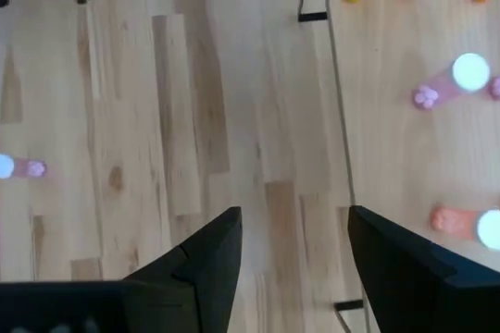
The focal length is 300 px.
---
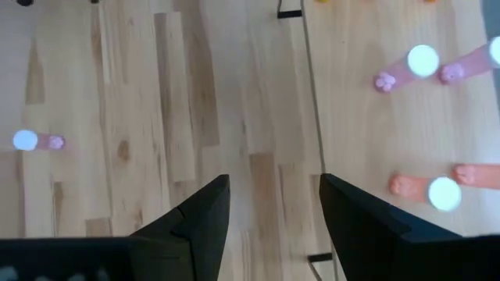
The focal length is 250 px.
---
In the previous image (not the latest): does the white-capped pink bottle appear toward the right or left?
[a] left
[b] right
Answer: a
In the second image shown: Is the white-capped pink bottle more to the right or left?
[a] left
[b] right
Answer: a
